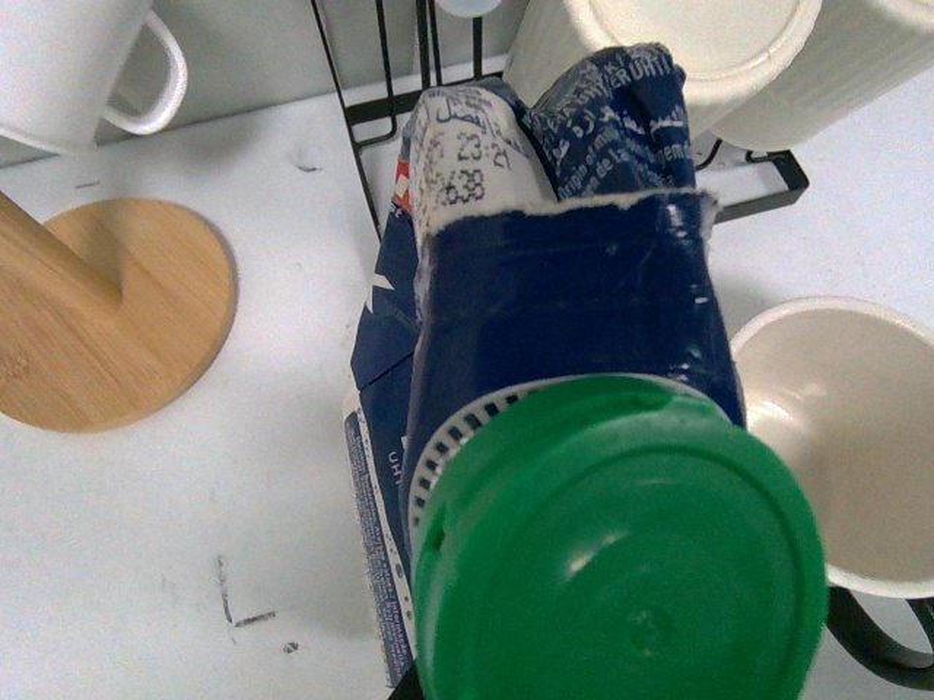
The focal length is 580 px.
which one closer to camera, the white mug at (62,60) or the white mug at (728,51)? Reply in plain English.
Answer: The closer one is the white mug at (728,51).
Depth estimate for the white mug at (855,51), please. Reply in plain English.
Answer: It's roughly 0.179 metres from the lens.
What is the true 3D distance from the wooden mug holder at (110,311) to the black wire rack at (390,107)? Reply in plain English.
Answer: 0.183 metres
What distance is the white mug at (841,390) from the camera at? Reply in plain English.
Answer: About 0.226 metres.
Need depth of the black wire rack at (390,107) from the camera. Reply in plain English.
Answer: Maybe 0.330 metres.
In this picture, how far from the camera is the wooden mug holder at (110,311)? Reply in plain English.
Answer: Somewhere near 0.275 metres.
